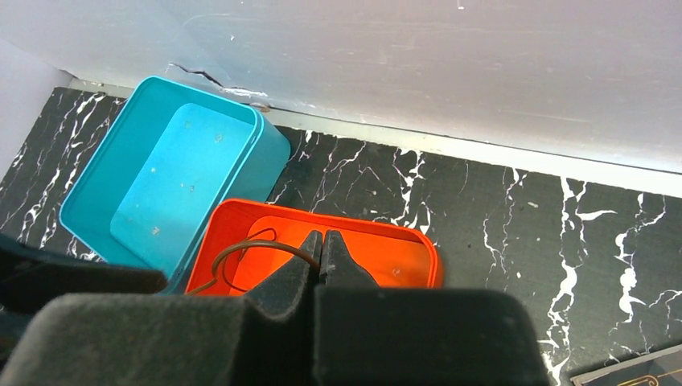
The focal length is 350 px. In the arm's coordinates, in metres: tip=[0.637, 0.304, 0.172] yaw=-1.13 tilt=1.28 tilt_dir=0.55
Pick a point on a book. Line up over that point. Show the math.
Book: at (655, 369)
Where the gripper would land: (396, 284)
Gap right in the image ≈ 0.149 m
Gap up in the image ≈ -0.059 m
Image right, in the arm's axes = (cos(yaw), sin(yaw)) = (cos(-1.13), sin(-1.13)) = (0.427, -0.904)
Image up, in the arm's axes = (-sin(yaw), cos(yaw)) = (0.904, 0.427)
Move = gap right × image right + gap up × image up = 0.149 × (0.427, -0.904) + (-0.059) × (0.904, 0.427) = (0.010, -0.160) m
Goal = tip + move = (0.637, 0.304) + (0.010, -0.160) = (0.647, 0.144) m
Distance to move = √(0.010² + (-0.160)²) = 0.160 m
Lined up to begin with (within 0.02 m)? 0.160 ≥ 0.02, so no
